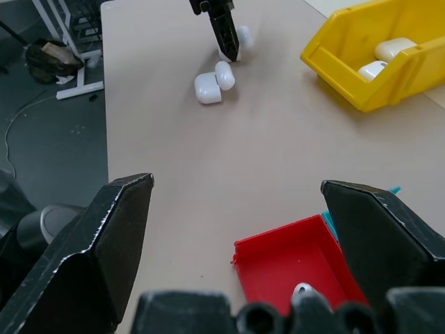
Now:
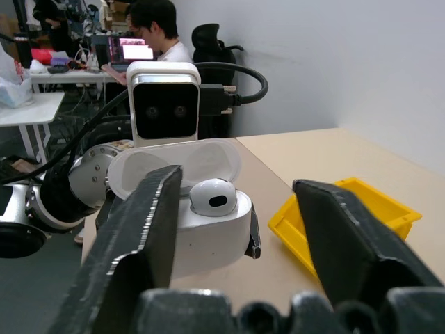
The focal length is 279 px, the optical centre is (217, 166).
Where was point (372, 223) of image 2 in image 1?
on the gripper
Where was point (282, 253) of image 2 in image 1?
[316, 87]
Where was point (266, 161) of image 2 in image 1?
out of view
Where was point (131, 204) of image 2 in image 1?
on the gripper
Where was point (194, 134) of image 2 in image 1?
out of view
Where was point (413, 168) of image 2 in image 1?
out of view
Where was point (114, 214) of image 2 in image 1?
on the gripper
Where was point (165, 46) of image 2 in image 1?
out of view
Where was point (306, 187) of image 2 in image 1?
on the gripper
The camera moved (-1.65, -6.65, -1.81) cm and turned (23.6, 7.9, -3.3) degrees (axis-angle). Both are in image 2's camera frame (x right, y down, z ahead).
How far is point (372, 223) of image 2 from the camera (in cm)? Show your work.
In image 1: it moves with the camera, so can't triangulate
Depth by eye ≈ 6.8 cm
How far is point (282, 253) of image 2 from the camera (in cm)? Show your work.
In image 1: (316, 87)
Lens distortion: small
Without the rotation = (316, 87) rotated by (-23.6, -7.9, 3.3) degrees = (273, 209)
Shift in y = 209 − 253 = -44 px
Pixels from centre = 209 − 166 = 43 px
Depth = (focal length × move down − pixels from centre × move ahead) ÷ shift = (279 × (-6.65) − 43 × (-1.81)) ÷ (-44) = (-1855.35 − (-77.83)) ÷ (-44) = -1777.52 ÷ (-44) = 40.4 cm
